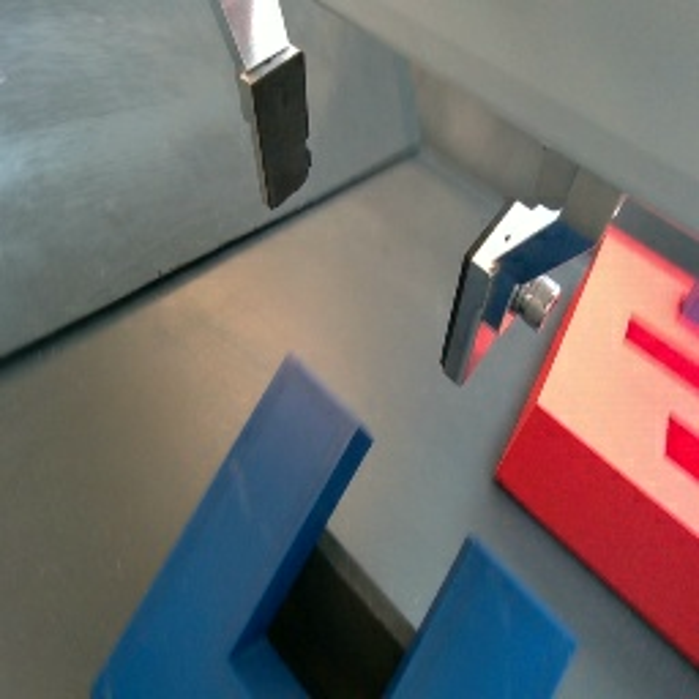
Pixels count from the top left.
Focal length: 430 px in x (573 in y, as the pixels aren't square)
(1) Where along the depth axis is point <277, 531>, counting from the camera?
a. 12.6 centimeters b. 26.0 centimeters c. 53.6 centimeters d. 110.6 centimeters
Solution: a
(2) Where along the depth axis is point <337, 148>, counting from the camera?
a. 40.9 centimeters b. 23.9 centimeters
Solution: a
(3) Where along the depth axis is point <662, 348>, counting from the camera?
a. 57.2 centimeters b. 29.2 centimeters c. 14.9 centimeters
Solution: b
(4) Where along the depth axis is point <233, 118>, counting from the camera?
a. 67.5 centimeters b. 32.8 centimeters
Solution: b
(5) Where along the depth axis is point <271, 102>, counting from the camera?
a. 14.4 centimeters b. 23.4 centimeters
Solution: a
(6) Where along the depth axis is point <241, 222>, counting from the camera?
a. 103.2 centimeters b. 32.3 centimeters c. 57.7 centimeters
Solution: b
